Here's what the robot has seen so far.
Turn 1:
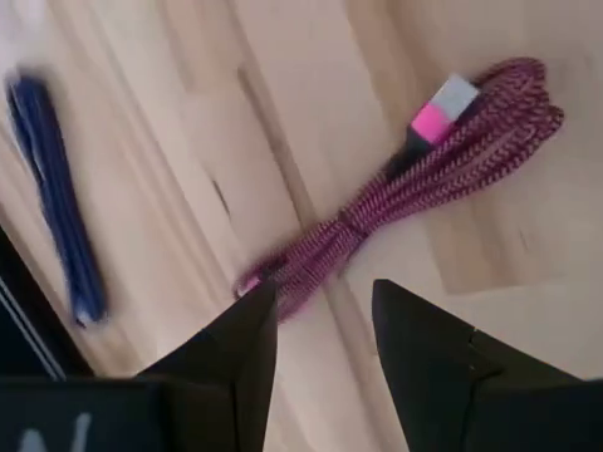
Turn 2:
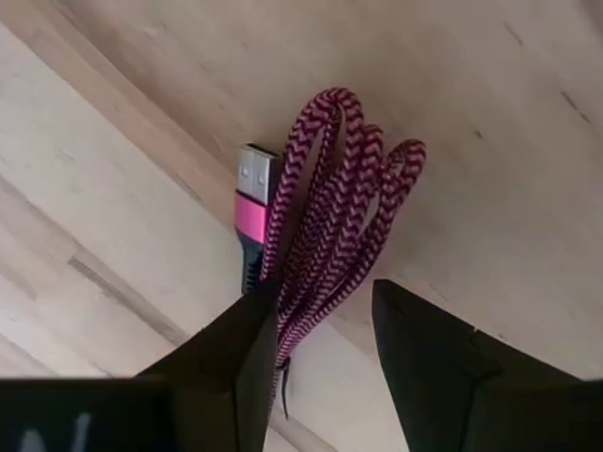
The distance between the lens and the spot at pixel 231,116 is ten centimetres.
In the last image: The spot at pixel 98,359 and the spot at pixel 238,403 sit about twelve centimetres from each other.
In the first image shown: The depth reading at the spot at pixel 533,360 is six centimetres.
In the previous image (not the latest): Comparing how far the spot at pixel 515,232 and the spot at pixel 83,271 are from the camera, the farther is the spot at pixel 83,271.
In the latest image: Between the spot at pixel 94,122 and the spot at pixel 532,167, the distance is eleven centimetres.
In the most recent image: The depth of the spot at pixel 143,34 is nine centimetres.
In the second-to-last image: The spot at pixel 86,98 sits twenty-two centimetres from the camera.
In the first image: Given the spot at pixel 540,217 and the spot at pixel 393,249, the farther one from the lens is the spot at pixel 393,249.
